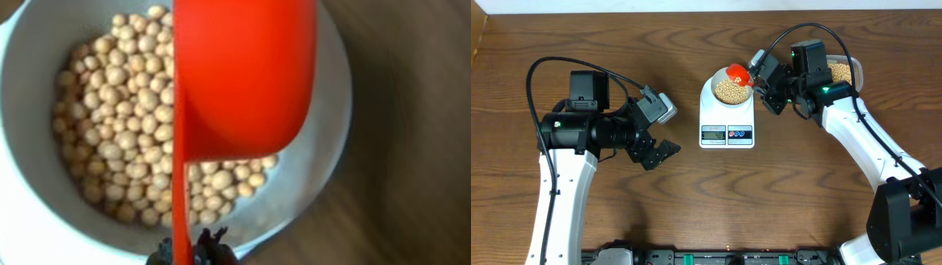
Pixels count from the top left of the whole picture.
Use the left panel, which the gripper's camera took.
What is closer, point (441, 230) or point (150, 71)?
point (150, 71)

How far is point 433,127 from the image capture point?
0.276 metres

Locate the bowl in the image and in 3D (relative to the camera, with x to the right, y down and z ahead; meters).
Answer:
(33, 84), at (-0.076, -0.018, 0.188)

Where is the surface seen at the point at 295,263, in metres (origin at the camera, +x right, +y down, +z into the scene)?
(0.026, 0.060, 0.248)

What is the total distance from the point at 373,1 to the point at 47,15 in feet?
0.599

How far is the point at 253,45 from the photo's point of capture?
0.095 meters

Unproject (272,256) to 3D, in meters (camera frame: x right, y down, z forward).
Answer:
(0.016, 0.057, 0.247)

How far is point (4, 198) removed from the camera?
0.214 metres

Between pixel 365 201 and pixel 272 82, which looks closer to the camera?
pixel 272 82

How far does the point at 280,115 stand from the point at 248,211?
10.6 cm

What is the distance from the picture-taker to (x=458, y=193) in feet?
0.880

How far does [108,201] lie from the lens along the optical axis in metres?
0.197

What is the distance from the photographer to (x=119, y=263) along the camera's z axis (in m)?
0.212

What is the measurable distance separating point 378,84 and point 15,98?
0.600 ft

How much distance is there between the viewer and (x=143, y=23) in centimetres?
21.4

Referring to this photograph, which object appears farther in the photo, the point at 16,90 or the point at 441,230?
the point at 441,230

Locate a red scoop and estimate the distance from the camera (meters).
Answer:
(245, 29), 0.095 meters

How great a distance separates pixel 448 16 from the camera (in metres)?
0.296

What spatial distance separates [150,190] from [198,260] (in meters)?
0.116
